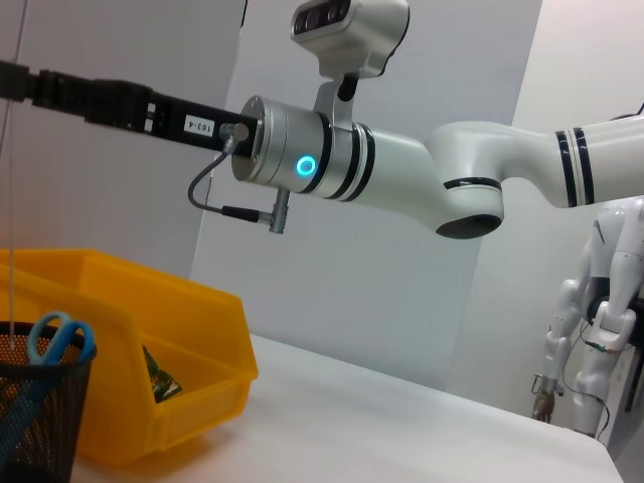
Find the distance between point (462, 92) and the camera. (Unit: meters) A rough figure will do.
0.82 meters.

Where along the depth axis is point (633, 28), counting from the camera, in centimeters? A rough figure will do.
230 centimeters.

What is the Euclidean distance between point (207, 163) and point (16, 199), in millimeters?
358 millimeters.

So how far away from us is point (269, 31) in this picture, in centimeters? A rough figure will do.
87 centimeters.

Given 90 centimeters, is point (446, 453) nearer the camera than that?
Yes.

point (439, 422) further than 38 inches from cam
No.

